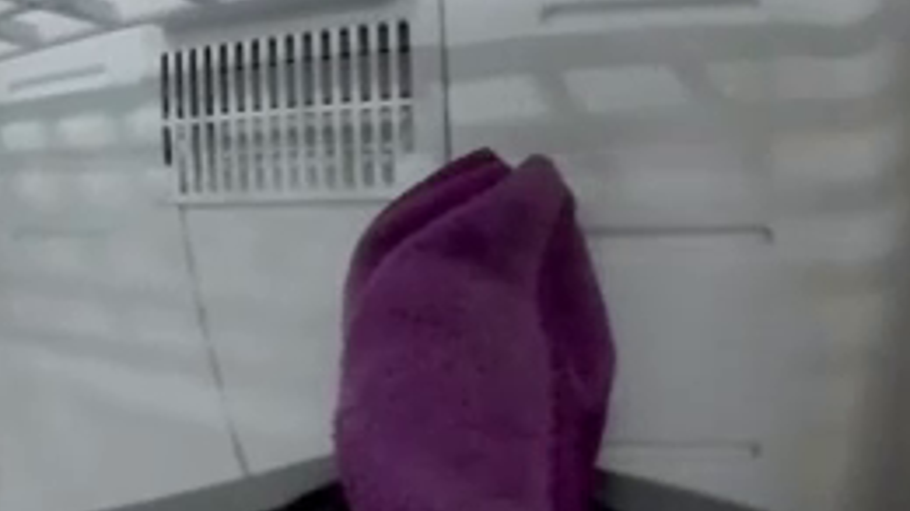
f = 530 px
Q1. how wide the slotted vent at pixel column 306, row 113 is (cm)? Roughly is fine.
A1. About 5 cm.

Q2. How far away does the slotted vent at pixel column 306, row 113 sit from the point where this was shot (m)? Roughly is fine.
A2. About 0.15 m.

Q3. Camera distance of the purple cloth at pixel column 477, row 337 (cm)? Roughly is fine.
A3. About 9 cm.

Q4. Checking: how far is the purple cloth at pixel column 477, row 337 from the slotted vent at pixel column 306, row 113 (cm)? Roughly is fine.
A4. About 9 cm.

